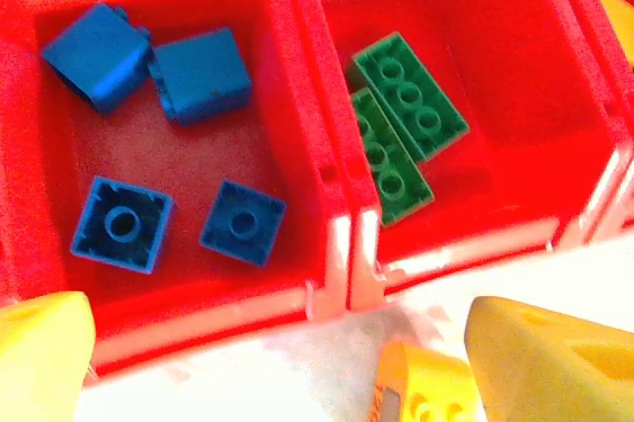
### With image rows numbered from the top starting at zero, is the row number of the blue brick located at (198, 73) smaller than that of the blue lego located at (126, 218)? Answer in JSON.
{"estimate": "yes"}

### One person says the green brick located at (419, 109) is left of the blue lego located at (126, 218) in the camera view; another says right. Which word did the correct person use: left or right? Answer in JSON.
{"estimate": "right"}

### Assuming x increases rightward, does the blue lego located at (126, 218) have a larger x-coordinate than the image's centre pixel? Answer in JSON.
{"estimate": "no"}

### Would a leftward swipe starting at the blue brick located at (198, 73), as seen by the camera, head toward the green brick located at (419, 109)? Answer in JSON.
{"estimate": "no"}

